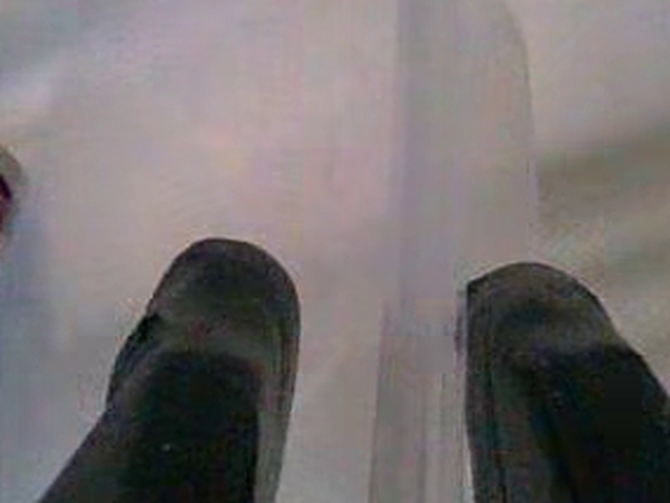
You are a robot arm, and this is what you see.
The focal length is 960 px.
- The point at x=530, y=410 or the point at x=196, y=259, farther from camera?
= point at x=196, y=259
- distance from camera to the point at x=490, y=367 (centimetres)? Leave out the unit.
= 8.5
- distance camera the point at x=659, y=405
(Unit: centimetres) Leave out the unit.
= 7.3
